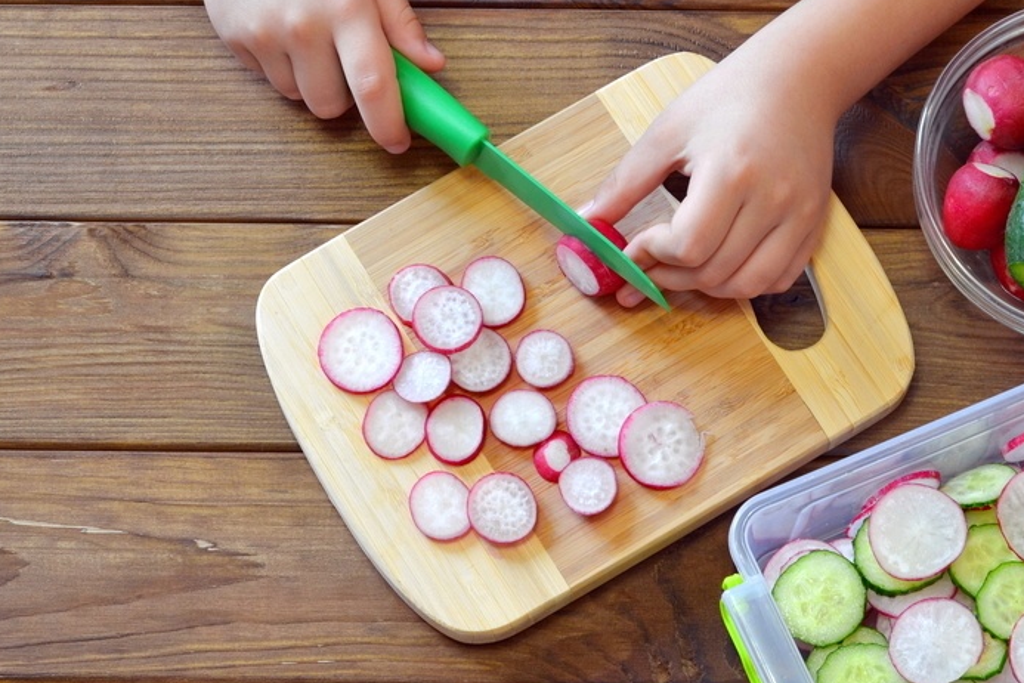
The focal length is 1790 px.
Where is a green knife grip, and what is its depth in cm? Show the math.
Location: (438, 114)
Edges: (395, 53), (476, 157)
Apparent span = √((476 - 395)² + (157 - 53)²) = 132 px
Real span ≈ 5.1 cm
Depth = focal length · real span / apparent span = 1790 · 5.1 / 132 = 69.2 cm
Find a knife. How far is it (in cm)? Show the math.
Location: (501, 167)
Edges: (395, 67), (670, 306)
Apparent span = √((670 - 395)² + (306 - 67)²) = 364 px
Real span ≈ 14.0 cm
Depth = focal length · real span / apparent span = 1790 · 14.0 / 364 = 68.8 cm
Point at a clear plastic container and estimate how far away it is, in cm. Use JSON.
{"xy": [952, 451], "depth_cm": 69.6}
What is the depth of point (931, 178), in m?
0.707
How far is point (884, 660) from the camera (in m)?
0.660
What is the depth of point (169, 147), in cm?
72.0
